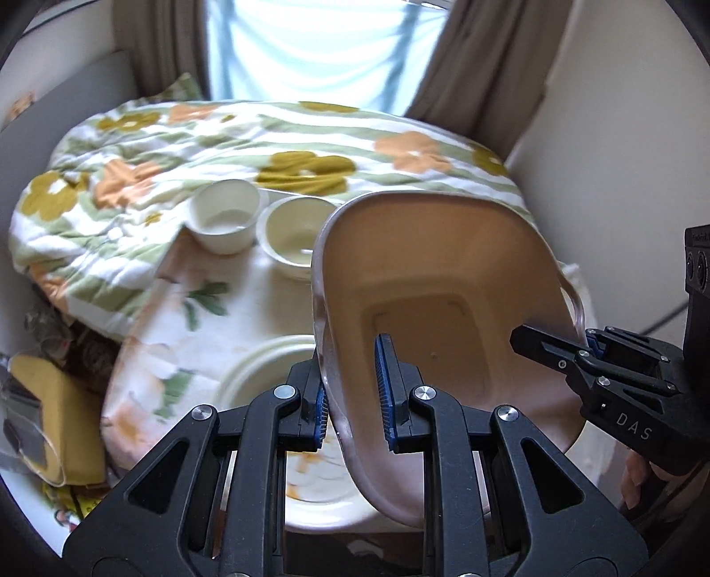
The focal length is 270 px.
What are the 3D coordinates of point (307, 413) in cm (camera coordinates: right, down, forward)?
(-1.4, 4.0, 7.0)

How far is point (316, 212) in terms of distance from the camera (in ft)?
1.155

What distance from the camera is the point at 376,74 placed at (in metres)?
1.131

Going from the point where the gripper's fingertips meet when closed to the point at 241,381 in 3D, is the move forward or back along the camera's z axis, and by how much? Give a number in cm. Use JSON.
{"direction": "forward", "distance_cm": 8.2}

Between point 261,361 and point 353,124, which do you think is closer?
point 261,361

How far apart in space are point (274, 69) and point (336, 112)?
1.806 ft

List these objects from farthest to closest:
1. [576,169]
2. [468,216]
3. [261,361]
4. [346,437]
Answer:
[576,169] → [261,361] → [468,216] → [346,437]

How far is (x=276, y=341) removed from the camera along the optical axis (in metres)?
0.250

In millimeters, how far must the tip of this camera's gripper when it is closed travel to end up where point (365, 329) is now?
11

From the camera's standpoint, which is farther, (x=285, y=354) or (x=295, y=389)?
(x=285, y=354)

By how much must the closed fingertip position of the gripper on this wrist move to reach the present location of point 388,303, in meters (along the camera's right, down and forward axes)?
(0.017, -0.019, 0.012)

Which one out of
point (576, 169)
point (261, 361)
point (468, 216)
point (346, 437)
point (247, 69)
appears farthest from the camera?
point (247, 69)

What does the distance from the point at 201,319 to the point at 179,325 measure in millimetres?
29

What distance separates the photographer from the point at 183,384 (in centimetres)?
23.4

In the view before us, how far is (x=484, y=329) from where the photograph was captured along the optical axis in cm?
14.8

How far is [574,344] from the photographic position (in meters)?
0.100

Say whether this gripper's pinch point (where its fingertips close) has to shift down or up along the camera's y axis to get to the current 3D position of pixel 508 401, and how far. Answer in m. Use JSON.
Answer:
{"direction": "down", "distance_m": 0.041}

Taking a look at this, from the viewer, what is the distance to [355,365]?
0.130 m

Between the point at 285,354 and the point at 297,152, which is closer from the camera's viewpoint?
the point at 285,354

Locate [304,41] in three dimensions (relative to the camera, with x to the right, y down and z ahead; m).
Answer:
(-0.252, -1.145, 0.976)

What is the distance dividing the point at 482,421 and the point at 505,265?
0.323 feet

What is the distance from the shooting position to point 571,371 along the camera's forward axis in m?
0.092

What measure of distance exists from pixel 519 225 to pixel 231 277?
0.313m

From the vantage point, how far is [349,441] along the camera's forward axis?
0.067m

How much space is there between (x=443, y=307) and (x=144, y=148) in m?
1.038

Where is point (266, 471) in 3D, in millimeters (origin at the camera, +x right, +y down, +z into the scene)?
(-19, 43, 45)

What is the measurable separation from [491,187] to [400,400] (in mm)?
1026
